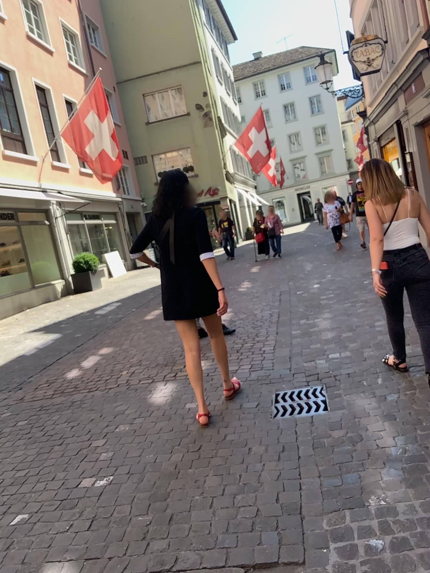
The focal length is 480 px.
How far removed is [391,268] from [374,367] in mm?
941

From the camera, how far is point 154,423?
3.37 meters

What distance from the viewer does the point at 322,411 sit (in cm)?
311

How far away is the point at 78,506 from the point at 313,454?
125cm

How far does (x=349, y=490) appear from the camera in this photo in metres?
2.19

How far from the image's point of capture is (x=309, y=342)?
4699 millimetres

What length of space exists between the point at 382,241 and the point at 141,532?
2.21m

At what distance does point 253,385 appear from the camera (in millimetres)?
3811

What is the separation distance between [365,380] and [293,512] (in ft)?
5.06

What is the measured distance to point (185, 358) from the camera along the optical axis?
322 centimetres

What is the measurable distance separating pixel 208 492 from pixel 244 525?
1.13 ft

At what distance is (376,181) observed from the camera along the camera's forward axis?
10.2 ft

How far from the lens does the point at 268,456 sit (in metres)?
2.63

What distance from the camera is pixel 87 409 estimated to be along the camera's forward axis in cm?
386

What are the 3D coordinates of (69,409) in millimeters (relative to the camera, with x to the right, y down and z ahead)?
(-1202, 1025, 3930)

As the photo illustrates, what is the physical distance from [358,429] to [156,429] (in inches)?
52.1

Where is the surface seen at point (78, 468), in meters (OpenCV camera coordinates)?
(-0.82, 1.09, 2.86)

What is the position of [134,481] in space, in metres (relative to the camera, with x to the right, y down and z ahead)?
(-0.44, 1.07, 2.60)
